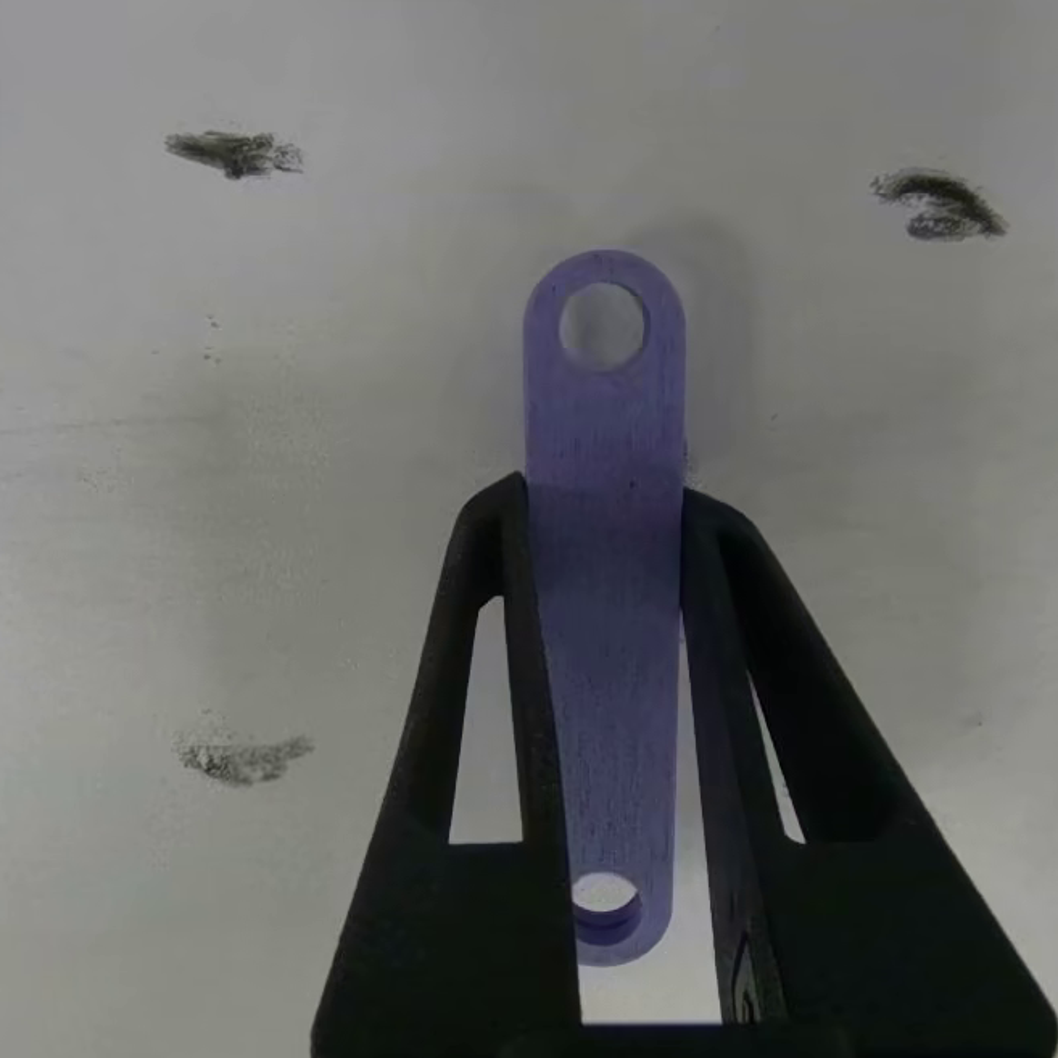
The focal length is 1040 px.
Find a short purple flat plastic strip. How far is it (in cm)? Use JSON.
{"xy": [604, 456], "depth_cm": 11.6}
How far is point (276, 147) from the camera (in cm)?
12.5
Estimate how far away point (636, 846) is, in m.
0.129
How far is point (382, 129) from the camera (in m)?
0.125
